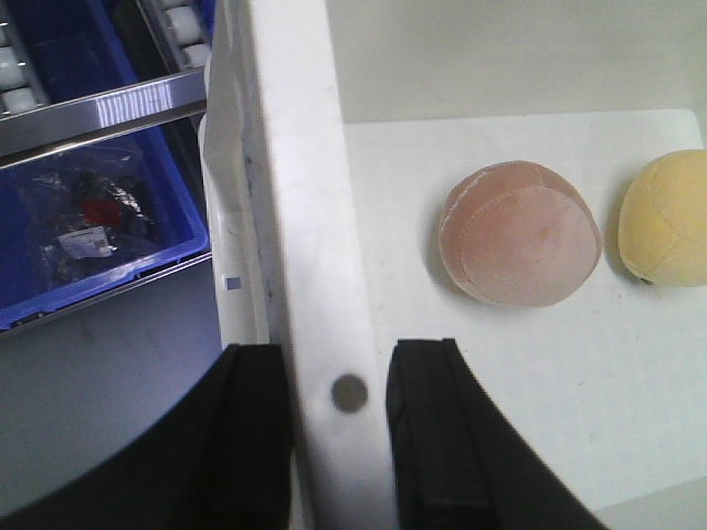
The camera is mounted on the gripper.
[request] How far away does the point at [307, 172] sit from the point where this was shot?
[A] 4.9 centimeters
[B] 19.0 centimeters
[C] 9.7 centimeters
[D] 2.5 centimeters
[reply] [C]
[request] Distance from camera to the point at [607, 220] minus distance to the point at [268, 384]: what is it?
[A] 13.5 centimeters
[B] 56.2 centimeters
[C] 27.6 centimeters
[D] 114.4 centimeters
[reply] [C]
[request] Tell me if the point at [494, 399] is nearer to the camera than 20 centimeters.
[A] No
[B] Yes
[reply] [A]
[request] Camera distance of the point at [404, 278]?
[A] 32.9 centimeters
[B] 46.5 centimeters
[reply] [A]
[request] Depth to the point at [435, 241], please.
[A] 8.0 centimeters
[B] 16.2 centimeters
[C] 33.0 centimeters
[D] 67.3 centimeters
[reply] [C]
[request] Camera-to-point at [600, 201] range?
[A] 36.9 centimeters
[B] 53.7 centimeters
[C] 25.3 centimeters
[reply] [A]
